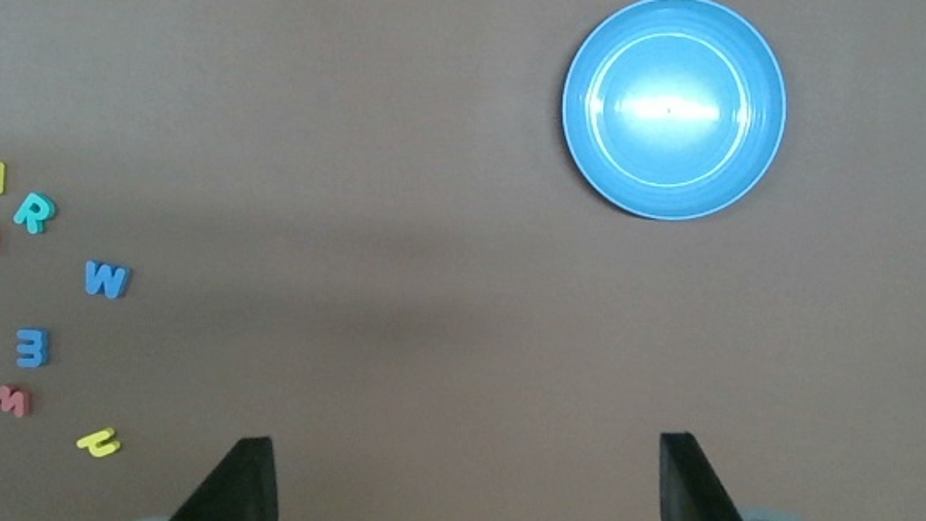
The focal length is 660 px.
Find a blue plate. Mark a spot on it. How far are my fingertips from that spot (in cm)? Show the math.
Where the fingertips would meet: at (469, 444), depth ≈ 16.4 cm
Blue plate: at (675, 97), depth ≈ 59.2 cm
Forward = object depth − fingertip depth = 59.2 − 16.4 = 42.8 cm
Right of the fingertips ≈ 15.8 cm
Down from the fingertips ≈ -15.8 cm
Total distance = √(forward² + right² + down²) = √(42.8² + 15.8² + (-15.8)²) = 48.3 cm
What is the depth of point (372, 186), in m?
0.610
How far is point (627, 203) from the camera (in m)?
0.587
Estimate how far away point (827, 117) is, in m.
0.595
